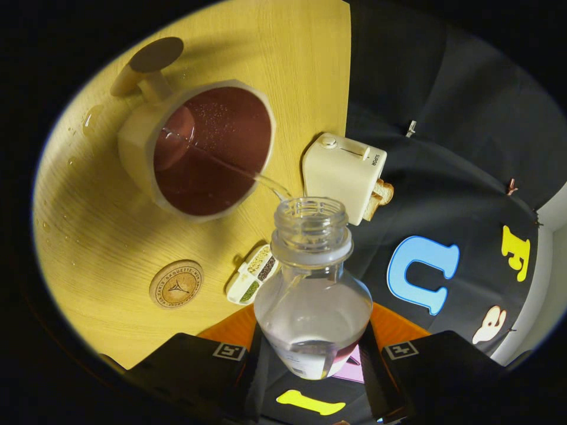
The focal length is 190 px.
Q1. Work out how far point [381, 215] is from the camera's viewpoint. Report lengths in inches.
A1. 26.6 inches.

Q2. Report the depth difference of point [182, 239] with respect to point [375, 316]. Report lengths in inches.
A2. 4.7 inches.

Q3. Which is nearer to us in this shot, point [319, 111] or point [450, 123]?
A3. Point [319, 111].

Q4. So how far away from us is point [301, 272] in this picture (inches)?
A4. 3.2 inches.

Q5. Find the distance between point [188, 209] and the camera. Report lengths in inches.
A5. 3.8 inches.

Q6. Give an estimate of the distance between point [375, 316] and point [301, 272]. Report lengths in inches.
A6. 2.5 inches.

